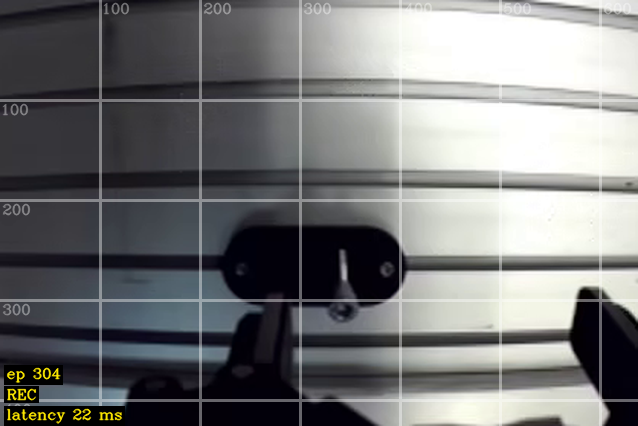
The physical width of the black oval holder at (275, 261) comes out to 44 mm.
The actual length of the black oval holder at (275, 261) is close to 107 mm.
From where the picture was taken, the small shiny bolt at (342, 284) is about 300 mm away.
